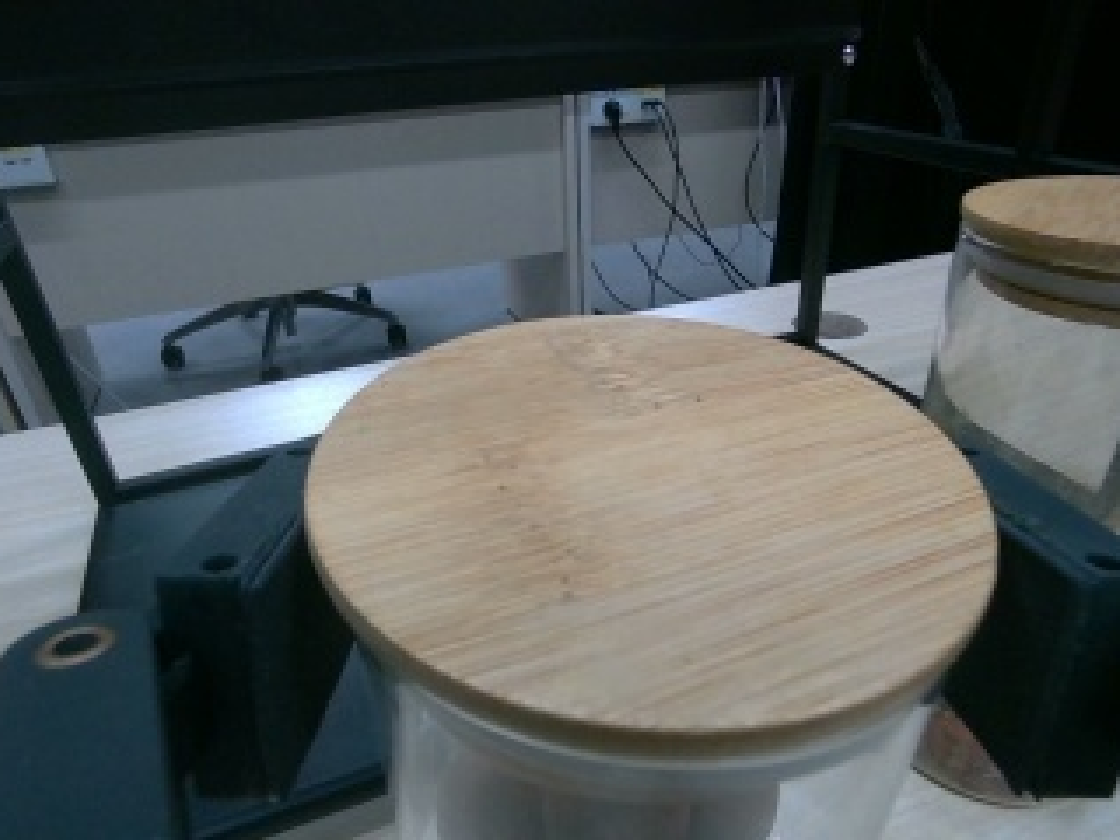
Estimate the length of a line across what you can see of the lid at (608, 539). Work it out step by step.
Actual size ≈ 5.4 cm
Endpoints: (309, 539), (995, 539)
Apparent size = 995 - 309 = 686 px
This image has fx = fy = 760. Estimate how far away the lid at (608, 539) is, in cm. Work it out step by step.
Depth = focal length · actual size / apparent size = 760 · 5.4 / 686 = 6.0 cm
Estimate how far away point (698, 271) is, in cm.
228.1
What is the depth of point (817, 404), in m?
0.076
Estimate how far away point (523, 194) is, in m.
1.673
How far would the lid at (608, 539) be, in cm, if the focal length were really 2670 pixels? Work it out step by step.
Depth = focal length · actual size / apparent size = 2670 · 5.4 / 686 = 21.0 cm
